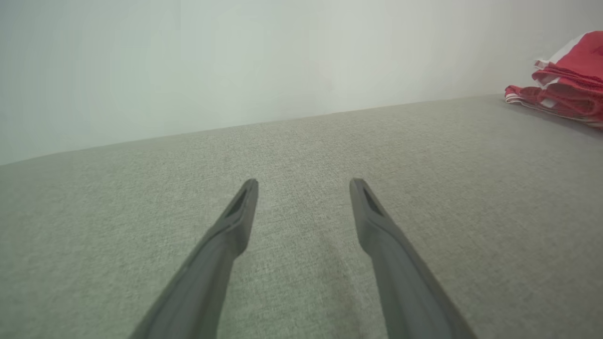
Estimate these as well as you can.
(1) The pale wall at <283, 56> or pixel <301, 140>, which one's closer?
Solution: Pixel <301, 140>, I think.
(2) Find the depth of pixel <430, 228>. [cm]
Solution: 14.8 centimeters or so.
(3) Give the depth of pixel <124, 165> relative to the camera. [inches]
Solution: It's 8.4 inches away.
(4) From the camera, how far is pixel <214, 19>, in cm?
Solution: Approximately 36.8 centimeters.
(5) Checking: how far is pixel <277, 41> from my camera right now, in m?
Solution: That's 0.416 meters.
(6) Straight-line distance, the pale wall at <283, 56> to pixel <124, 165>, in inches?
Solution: The distance is about 13.4 inches.
